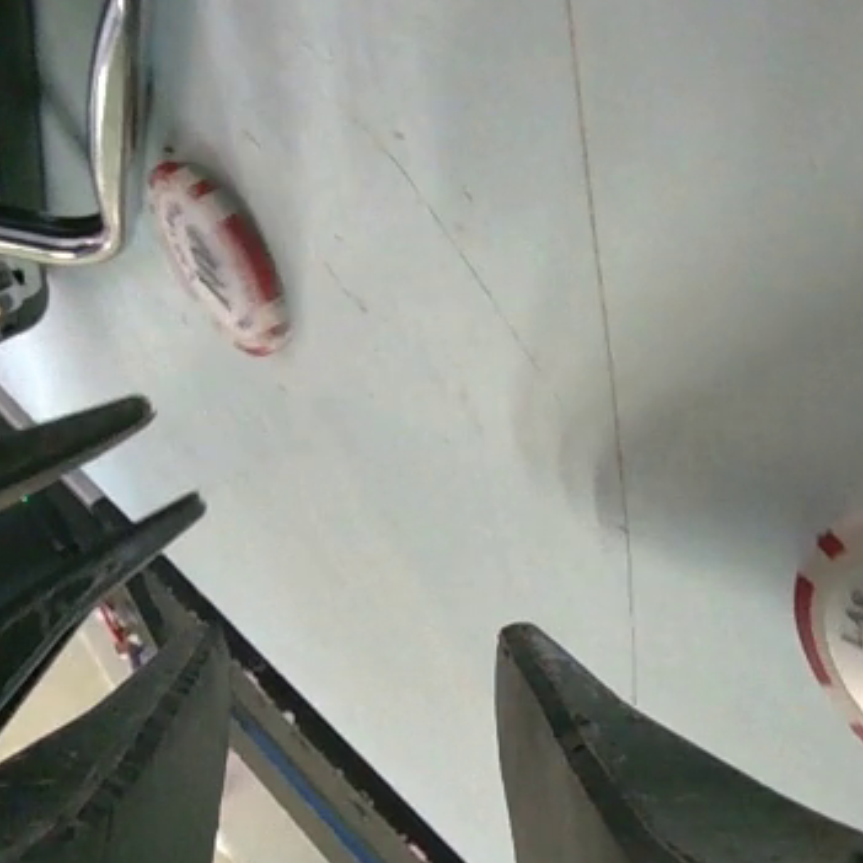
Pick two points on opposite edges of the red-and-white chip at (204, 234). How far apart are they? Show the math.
Physical size: about 4.0 cm
Opposite edges: (158, 165), (280, 347)
Apparent size = sqrt((280 - 158)^2 + (347 - 165)^2) = 219 px
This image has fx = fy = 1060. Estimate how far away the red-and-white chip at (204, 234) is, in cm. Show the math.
Depth = focal length * physical size / apparent size = 1060 * 4.0 / 219 = 19.4 cm
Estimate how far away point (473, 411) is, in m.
0.16
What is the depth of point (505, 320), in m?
0.14
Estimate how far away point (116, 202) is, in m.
0.21
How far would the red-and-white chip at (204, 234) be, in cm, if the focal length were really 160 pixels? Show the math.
Depth = focal length * physical size / apparent size = 160 * 4.0 / 219 = 2.9 cm
